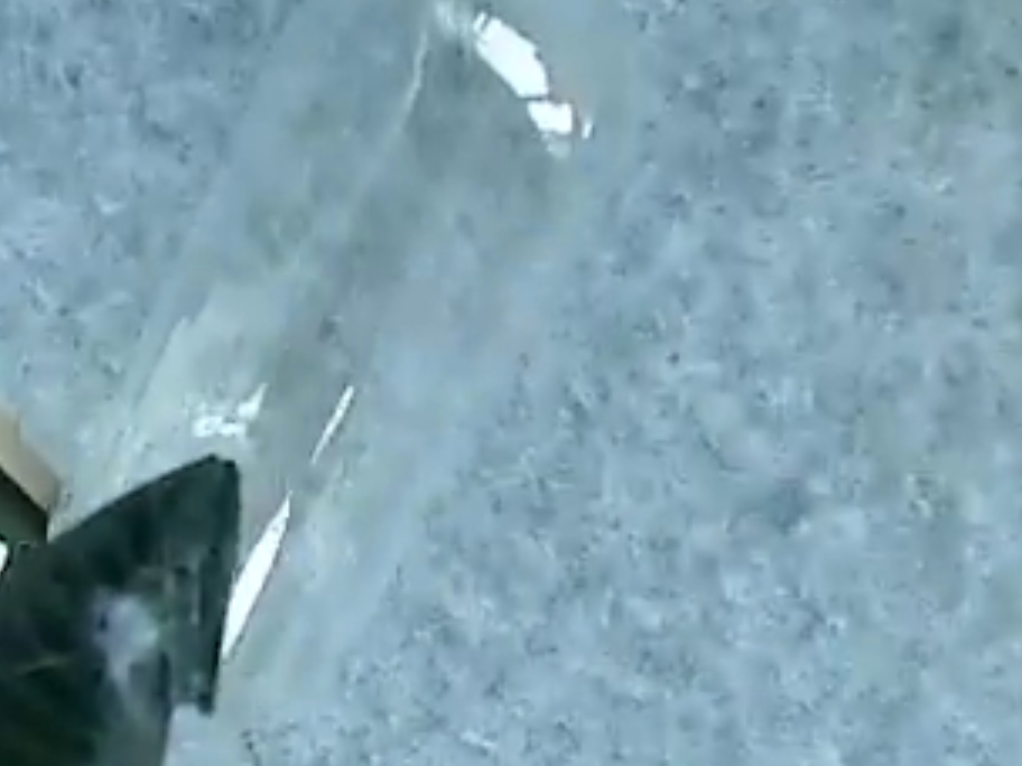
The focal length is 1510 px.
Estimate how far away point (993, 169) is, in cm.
19.4
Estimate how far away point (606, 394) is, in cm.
20.6
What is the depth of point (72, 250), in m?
0.20
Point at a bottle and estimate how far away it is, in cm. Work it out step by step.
Pixel: (421, 169)
Opposite edges: (223, 175), (533, 330)
Span in the image = sqrt((533 - 223)^2 + (330 - 175)^2) = 347 px
Physical span ≈ 4.6 cm
Depth = focal length * physical span / span in the image = 1510 * 4.6 / 347 = 20.0 cm
